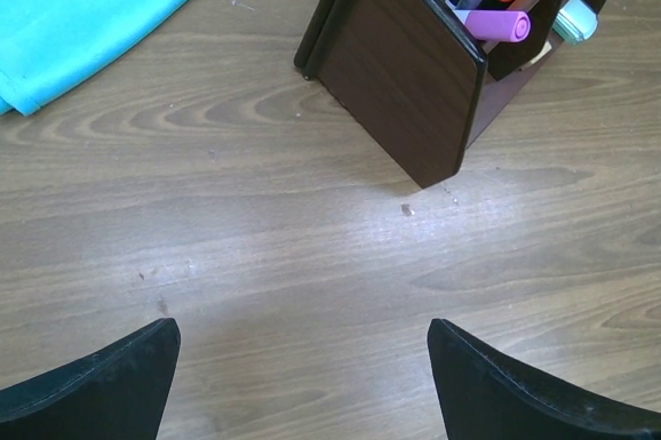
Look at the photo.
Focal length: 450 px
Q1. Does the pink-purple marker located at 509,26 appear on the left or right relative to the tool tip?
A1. right

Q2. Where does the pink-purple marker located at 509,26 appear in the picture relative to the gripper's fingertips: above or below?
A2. above

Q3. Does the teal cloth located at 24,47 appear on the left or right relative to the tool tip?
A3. left

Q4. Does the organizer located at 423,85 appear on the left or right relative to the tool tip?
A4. right

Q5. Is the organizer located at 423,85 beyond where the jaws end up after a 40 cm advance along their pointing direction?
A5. no

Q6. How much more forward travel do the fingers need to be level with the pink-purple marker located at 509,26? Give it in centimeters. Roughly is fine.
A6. approximately 13 cm

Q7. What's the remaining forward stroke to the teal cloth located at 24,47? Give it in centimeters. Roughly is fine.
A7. approximately 21 cm

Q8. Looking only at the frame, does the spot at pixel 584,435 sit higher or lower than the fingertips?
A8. lower

